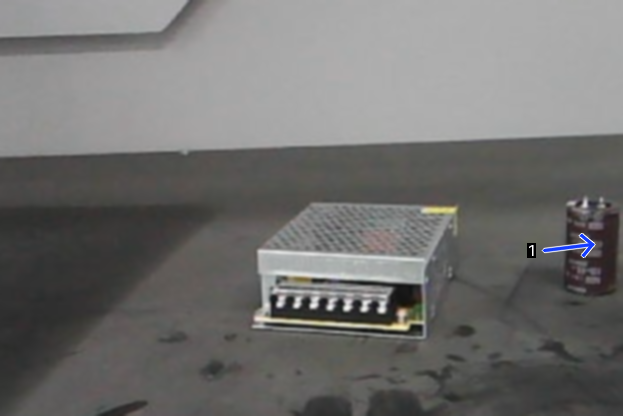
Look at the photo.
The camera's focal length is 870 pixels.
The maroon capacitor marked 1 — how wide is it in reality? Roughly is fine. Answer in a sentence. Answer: The real-world width of the maroon capacitor marked 1 is close to 0.03m.
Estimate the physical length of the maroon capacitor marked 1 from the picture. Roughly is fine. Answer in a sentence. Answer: The longest measurement of the maroon capacitor marked 1 is around 0.06m.
